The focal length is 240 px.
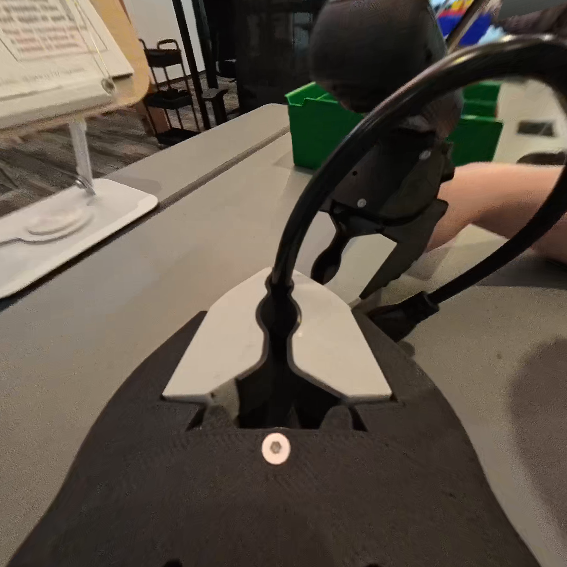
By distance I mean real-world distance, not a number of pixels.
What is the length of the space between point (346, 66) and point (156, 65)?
251.3cm

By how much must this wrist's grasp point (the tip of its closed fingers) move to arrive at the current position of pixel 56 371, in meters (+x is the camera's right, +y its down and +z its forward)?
(-0.184, 0.080, 0.049)

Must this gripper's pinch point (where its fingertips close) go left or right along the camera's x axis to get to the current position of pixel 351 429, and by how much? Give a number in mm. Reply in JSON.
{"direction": "right", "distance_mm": 17}

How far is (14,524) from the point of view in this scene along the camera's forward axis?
0.14m

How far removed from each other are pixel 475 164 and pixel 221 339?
0.800ft

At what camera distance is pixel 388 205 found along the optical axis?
14.8 cm

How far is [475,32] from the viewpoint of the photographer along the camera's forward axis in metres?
1.30

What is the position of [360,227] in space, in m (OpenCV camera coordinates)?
(0.056, -0.041, 0.173)

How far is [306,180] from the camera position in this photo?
1.300ft

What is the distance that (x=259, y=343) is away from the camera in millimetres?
79

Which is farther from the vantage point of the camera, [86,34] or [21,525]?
[86,34]

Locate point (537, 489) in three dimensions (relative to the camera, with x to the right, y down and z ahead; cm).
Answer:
(14.9, 12.0, 13.9)

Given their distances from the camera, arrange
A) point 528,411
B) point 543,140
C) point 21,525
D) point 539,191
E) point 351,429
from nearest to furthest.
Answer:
point 351,429, point 21,525, point 528,411, point 539,191, point 543,140

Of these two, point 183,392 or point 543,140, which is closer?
point 183,392

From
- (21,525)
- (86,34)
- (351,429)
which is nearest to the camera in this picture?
(351,429)

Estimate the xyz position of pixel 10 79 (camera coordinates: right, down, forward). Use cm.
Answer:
(-22.6, -16.9, 19.7)

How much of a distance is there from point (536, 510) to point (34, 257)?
1.591 feet

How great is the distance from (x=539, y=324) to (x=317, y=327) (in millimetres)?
249

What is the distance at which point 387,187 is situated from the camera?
0.490ft

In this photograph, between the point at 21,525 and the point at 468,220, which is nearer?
the point at 21,525

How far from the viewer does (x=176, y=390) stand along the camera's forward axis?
2.56 inches

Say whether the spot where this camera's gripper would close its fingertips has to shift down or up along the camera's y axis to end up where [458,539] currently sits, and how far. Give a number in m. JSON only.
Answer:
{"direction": "down", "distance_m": 0.051}

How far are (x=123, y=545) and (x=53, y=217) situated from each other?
1.361 feet

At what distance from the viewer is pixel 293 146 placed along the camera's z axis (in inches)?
16.03

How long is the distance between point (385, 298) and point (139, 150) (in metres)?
2.94

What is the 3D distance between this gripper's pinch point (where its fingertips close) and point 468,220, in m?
0.17

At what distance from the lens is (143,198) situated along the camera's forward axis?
14.23 inches
